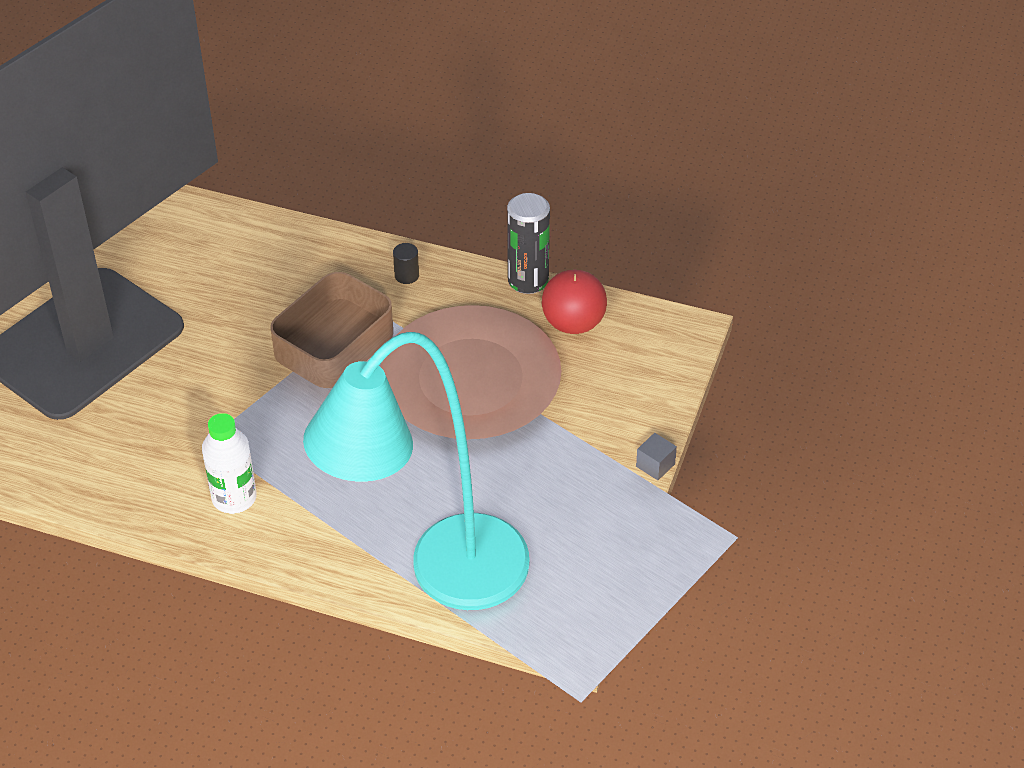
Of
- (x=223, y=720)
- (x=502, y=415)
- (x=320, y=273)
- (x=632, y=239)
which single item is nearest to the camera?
(x=502, y=415)

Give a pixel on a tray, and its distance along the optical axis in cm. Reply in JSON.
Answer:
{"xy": [331, 328], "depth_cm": 241.2}

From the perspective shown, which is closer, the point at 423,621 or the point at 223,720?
the point at 423,621

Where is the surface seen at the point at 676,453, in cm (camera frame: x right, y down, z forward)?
(19.7, 8.3, 227.6)

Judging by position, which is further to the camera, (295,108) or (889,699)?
(295,108)

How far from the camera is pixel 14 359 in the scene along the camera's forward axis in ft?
7.769

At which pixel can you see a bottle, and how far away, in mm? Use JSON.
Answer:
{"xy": [228, 465], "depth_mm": 2153}

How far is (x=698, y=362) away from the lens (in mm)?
2375

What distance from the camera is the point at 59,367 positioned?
235.9 centimetres

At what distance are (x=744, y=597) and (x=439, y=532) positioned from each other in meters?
1.076

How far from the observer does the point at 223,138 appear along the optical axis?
3.901m

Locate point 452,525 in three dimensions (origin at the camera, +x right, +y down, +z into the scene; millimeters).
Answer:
(-68, 162, 2181)

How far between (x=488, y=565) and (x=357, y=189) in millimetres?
1778

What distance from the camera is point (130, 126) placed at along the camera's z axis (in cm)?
226.3

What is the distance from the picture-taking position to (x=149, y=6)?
2.188 m

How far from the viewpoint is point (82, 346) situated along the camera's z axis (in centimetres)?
235.3

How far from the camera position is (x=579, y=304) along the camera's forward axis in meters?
2.354

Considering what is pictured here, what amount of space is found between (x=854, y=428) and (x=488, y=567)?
1.390m

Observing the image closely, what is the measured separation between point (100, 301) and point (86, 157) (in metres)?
0.196
